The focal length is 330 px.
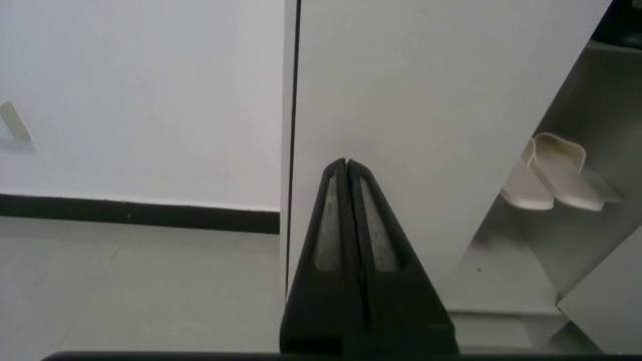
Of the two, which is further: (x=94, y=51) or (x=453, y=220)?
(x=94, y=51)

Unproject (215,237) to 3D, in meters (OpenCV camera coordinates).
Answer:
(-0.223, 0.115, 0.713)

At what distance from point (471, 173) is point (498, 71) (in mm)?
101

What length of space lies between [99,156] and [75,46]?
20.4 centimetres

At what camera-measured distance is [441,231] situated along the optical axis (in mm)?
369

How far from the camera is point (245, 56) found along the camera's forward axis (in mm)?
495

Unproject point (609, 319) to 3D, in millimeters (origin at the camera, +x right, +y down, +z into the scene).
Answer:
(390, 181, 436)

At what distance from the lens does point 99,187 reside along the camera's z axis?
2.163 feet

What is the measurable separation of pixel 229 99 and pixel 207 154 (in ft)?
0.41

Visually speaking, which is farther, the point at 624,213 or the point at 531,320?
the point at 531,320

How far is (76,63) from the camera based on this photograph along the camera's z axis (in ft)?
1.66

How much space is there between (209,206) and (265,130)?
22.1 centimetres

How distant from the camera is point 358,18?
0.23 metres

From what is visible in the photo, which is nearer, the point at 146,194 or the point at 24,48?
the point at 24,48

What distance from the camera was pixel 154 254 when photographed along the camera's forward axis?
2.191ft

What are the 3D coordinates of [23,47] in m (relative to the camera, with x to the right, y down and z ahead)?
(-0.440, -0.204, 0.493)

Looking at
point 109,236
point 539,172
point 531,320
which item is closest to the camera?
point 539,172

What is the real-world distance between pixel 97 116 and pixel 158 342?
394 millimetres

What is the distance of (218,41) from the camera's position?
0.48m

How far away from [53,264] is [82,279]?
7.7 centimetres

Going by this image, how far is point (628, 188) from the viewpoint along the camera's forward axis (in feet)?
1.39

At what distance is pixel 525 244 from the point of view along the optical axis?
1.978ft

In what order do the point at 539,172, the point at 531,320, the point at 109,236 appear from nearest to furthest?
the point at 539,172 → the point at 531,320 → the point at 109,236
